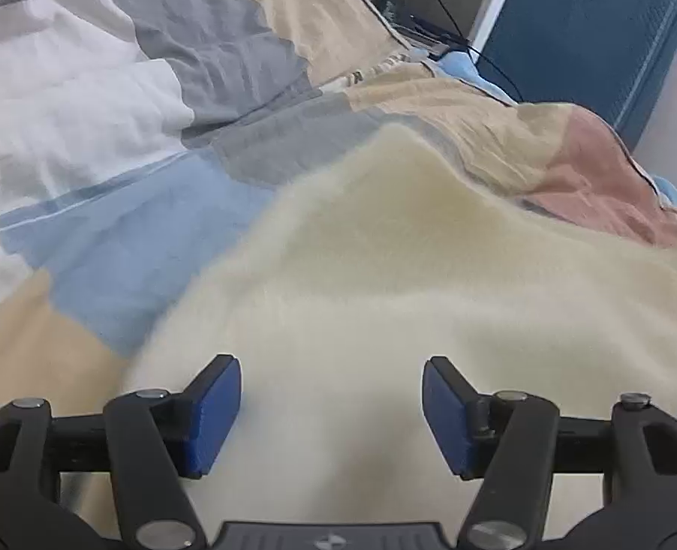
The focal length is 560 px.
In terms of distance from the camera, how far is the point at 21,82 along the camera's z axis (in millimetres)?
275

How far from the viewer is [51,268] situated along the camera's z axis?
22.1 centimetres

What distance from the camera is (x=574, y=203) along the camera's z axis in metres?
0.459

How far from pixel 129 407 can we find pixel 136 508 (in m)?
0.032

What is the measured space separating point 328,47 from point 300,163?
0.194 meters

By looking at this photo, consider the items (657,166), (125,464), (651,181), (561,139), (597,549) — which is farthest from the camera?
(657,166)

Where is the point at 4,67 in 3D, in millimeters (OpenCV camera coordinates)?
(-193, -117, 269)

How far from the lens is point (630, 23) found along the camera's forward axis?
41.10 inches

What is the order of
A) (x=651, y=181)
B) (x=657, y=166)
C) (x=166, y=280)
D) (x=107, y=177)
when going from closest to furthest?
1. (x=166, y=280)
2. (x=107, y=177)
3. (x=651, y=181)
4. (x=657, y=166)

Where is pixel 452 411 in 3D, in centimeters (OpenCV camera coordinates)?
(2.4, 2.9, 11.7)

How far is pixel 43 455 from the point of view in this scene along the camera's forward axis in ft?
0.252

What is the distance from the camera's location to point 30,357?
0.613 feet

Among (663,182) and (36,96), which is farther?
(663,182)

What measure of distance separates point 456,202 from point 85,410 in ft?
0.631

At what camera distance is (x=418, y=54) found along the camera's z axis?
1.954 ft

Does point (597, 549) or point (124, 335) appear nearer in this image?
point (597, 549)

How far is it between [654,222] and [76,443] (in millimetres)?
541

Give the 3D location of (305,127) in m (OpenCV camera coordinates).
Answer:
(-0.025, -0.109, 0.409)

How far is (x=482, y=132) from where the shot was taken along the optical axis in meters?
0.468

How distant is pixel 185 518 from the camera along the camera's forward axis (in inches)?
2.60

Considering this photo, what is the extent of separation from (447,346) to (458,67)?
1.749ft

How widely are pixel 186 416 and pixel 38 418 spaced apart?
0.028 metres
